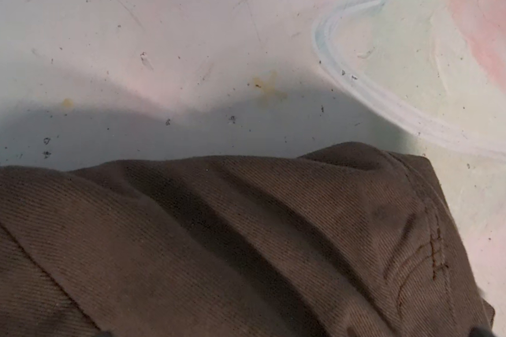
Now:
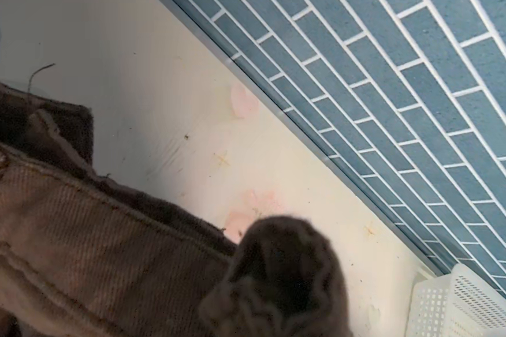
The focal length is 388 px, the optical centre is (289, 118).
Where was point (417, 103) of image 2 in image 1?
out of view
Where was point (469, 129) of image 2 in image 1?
out of view
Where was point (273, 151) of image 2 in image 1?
out of view
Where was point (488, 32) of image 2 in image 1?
out of view
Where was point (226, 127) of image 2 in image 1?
out of view
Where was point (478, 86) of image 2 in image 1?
out of view
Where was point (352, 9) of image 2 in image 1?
out of view
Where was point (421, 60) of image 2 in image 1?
out of view
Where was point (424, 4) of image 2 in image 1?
out of view
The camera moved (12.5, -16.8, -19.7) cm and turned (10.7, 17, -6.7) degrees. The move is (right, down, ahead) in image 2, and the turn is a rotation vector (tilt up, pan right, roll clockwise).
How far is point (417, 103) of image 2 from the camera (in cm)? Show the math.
Match in image 1: out of view, so can't triangulate
Depth ≈ 53.3 cm
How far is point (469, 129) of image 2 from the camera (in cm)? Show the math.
Match in image 1: out of view, so can't triangulate
Depth ≈ 53.0 cm
